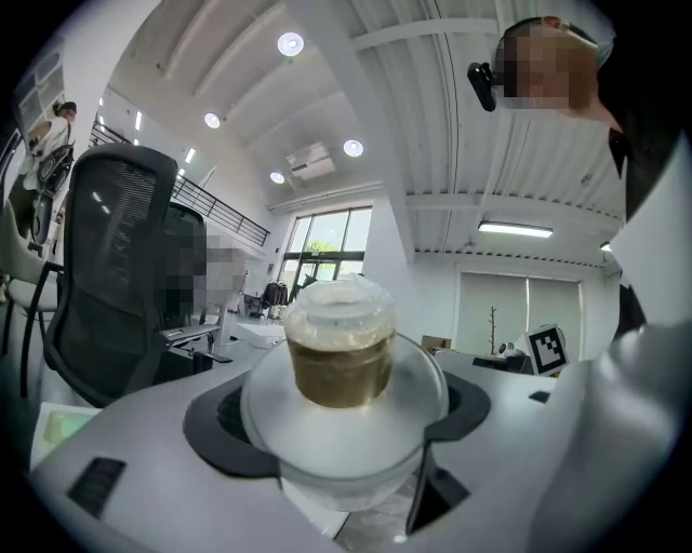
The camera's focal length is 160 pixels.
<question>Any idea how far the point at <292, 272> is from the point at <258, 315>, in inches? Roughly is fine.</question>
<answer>My estimate is 81 inches.</answer>
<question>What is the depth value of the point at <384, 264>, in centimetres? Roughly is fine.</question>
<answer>That's 402 centimetres.</answer>
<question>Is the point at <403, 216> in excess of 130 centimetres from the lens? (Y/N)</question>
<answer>Y</answer>
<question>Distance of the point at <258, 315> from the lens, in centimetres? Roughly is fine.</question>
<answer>Close to 555 centimetres.</answer>
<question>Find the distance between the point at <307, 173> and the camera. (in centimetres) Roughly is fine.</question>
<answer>Around 493 centimetres.</answer>
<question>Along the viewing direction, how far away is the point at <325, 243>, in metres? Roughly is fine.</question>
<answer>Approximately 5.44 metres.</answer>
